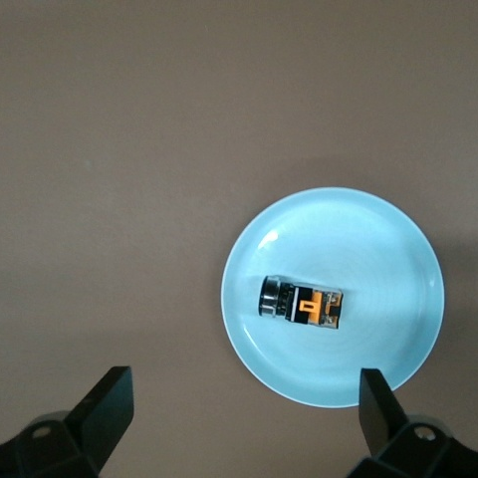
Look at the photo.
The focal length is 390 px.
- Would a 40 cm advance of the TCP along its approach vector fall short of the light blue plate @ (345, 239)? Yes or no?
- No.
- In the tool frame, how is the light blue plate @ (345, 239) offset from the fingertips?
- Right by 3.0 in; up by 2.0 in; forward by 7.0 in.
